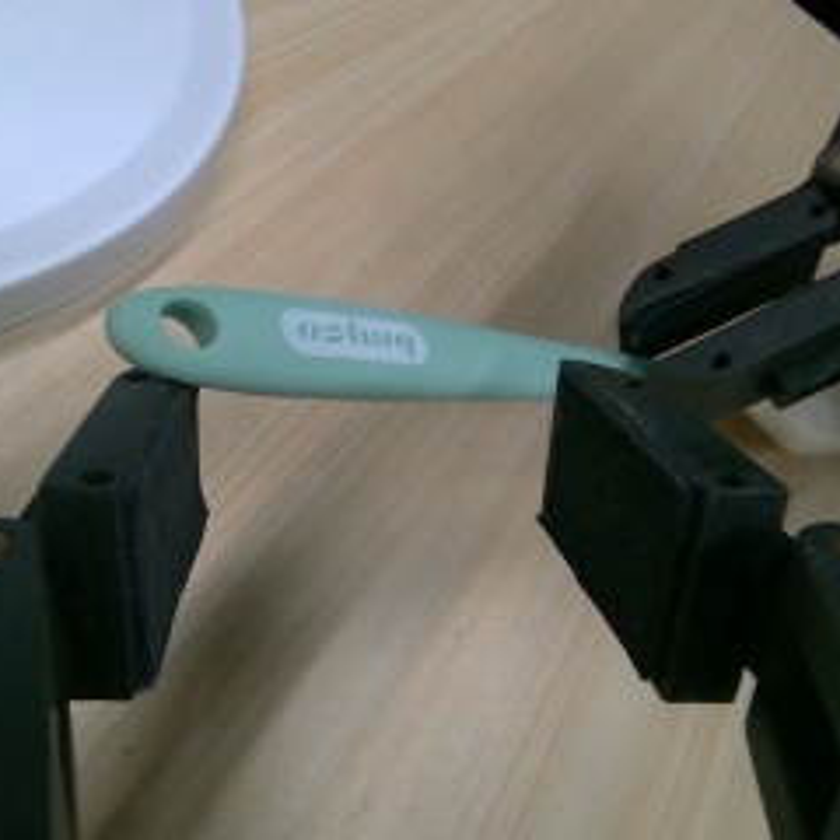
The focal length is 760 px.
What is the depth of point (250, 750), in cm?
12.0
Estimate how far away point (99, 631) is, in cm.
7.6
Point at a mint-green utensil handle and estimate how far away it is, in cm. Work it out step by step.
Pixel: (355, 348)
Opposite edges: (368, 395), (378, 308)
Apparent size = sqrt((378 - 368)^2 + (395 - 308)^2) = 88 px
Actual size: about 1.2 cm
Distance from the camera = focal length * actual size / apparent size = 760 * 1.2 / 88 = 10.4 cm
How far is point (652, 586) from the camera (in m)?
0.080
